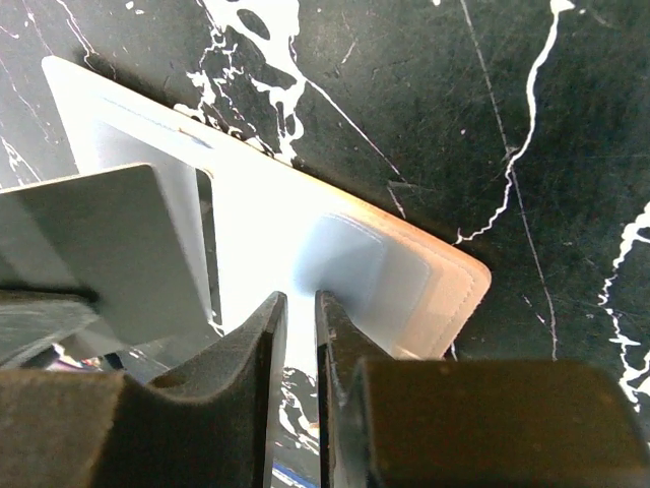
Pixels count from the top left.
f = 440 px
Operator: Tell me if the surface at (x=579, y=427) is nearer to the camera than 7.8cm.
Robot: yes
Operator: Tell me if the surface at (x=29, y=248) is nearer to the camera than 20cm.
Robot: yes
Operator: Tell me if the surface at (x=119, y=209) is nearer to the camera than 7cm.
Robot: no
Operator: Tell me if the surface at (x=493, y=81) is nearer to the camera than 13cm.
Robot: yes
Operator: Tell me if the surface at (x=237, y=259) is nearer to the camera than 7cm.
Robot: no
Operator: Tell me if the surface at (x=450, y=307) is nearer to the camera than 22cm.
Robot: yes
